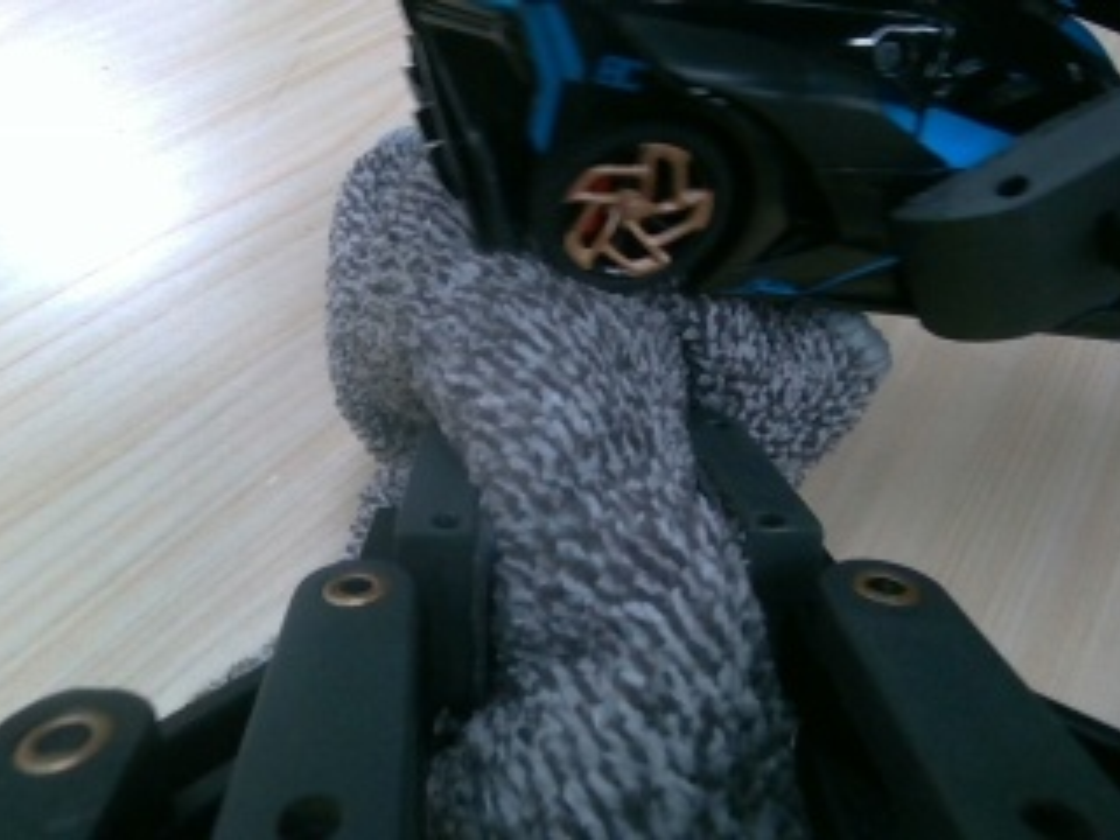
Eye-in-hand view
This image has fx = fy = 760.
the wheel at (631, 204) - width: 2.2cm
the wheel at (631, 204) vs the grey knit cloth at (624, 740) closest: the grey knit cloth
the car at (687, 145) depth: 7.8cm
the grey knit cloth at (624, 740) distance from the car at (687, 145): 5.7cm
